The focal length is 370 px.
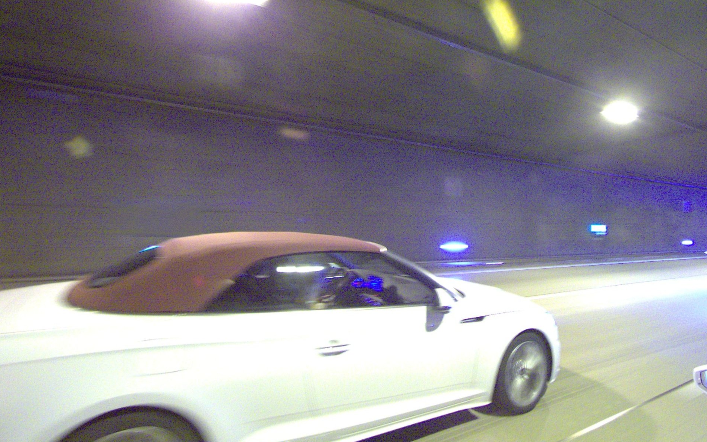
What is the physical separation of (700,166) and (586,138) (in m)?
12.2

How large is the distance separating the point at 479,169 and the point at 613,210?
34.0ft

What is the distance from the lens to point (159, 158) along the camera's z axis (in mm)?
9145

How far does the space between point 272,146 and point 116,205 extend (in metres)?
4.16

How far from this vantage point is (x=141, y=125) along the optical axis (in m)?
8.95

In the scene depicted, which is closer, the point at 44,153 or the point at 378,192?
the point at 44,153

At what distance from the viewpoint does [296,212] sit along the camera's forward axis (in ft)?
35.6

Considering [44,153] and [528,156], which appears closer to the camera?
[44,153]

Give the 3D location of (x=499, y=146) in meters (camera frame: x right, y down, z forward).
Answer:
(5.87, -2.89, 14.66)

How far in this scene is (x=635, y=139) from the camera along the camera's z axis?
46.2 feet

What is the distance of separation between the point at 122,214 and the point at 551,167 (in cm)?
1725

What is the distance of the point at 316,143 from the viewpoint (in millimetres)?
11264

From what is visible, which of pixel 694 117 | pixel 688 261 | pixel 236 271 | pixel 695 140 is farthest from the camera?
pixel 688 261

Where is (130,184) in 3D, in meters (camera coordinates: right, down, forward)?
(-5.33, -0.85, 8.78)

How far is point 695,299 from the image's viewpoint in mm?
7561

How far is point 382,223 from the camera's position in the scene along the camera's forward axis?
12.3m

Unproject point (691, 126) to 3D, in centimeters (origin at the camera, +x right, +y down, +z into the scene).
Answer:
(1152, -311, 1240)

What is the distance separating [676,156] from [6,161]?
25141mm

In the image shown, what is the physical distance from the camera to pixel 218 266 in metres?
1.96

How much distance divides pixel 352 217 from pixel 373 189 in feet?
3.90

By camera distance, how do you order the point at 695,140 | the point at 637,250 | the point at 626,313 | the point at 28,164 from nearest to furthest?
the point at 626,313, the point at 28,164, the point at 695,140, the point at 637,250

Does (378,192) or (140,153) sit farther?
(378,192)

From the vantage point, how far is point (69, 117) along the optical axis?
8254 mm
